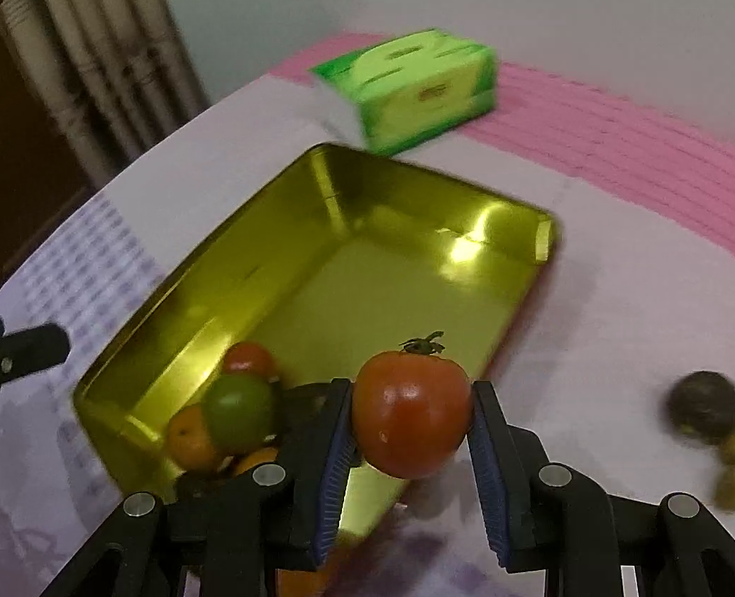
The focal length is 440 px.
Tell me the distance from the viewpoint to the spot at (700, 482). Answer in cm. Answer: 15.3 centimetres
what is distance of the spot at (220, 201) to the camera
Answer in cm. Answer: 35.0 centimetres
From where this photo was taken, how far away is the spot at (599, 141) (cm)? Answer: 30.5 centimetres
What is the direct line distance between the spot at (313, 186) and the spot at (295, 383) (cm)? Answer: 13.9 centimetres
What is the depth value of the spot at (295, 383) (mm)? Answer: 236 millimetres
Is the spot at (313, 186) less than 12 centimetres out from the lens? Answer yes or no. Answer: no
